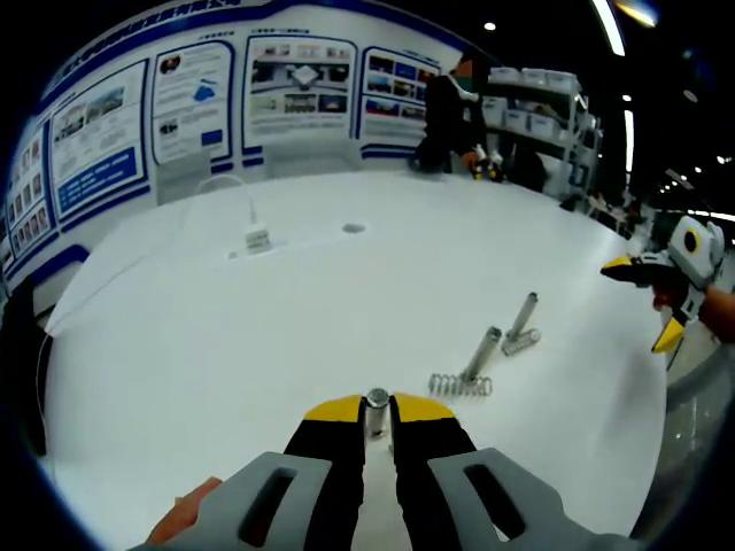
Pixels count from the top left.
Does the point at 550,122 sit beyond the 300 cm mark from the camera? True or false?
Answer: false
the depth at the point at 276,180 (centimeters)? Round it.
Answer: roughly 79 cm
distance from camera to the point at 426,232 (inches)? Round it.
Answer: roughly 17 in
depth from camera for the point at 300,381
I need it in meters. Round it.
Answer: roughly 0.18 m
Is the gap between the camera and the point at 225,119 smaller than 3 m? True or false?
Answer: true
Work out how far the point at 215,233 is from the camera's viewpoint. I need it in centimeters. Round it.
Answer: roughly 40 cm
